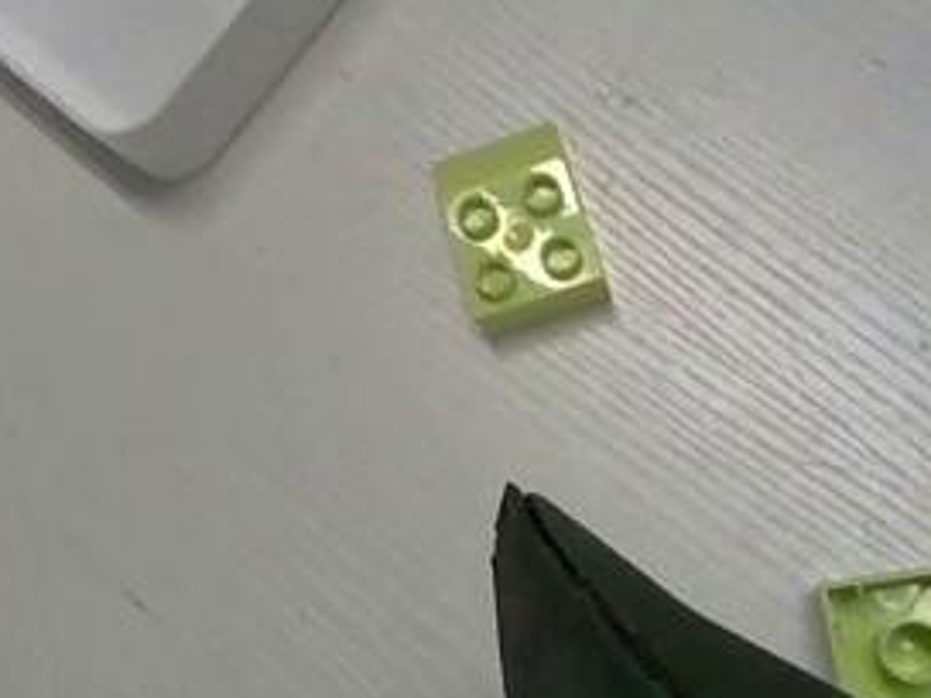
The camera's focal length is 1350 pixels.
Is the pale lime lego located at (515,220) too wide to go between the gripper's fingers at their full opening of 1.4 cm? yes
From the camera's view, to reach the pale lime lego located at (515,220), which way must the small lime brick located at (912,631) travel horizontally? left
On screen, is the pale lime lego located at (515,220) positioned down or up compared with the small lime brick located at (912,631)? up
